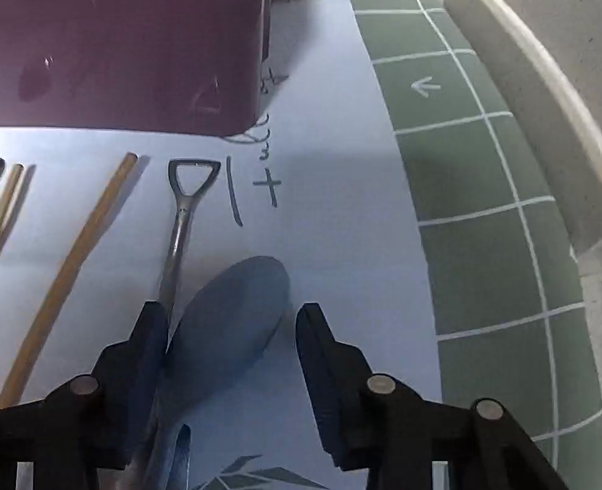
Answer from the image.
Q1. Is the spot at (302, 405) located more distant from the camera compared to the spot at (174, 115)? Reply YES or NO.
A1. NO

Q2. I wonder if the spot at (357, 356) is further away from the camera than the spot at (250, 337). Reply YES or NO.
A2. NO

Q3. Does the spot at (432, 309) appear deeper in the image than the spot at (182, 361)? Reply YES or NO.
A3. YES

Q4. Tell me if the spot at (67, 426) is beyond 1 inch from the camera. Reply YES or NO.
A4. YES

